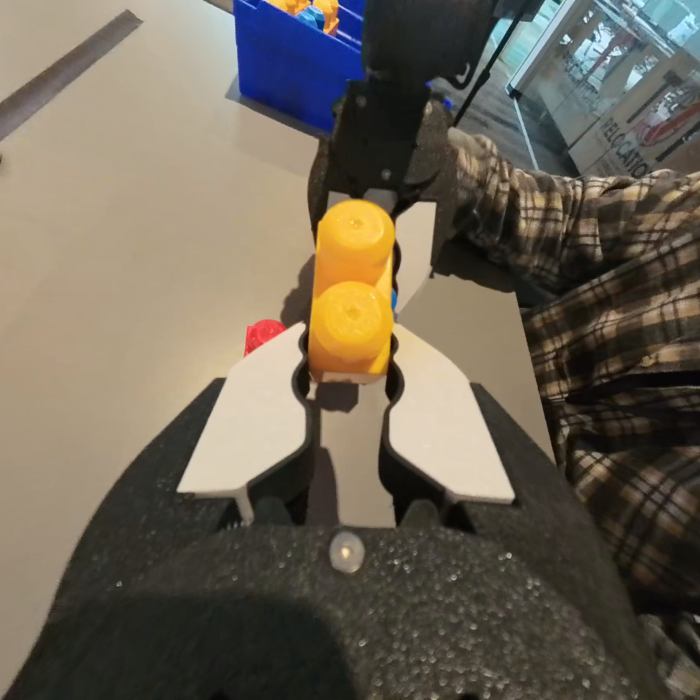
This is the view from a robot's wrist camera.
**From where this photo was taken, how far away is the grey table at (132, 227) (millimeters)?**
264 mm

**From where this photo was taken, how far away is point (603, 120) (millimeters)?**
2303 mm

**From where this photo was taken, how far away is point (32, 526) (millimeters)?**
165 mm

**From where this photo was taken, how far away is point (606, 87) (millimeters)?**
2353 mm

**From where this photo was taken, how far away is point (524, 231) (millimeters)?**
358 mm

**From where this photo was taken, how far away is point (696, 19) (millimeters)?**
1862 mm

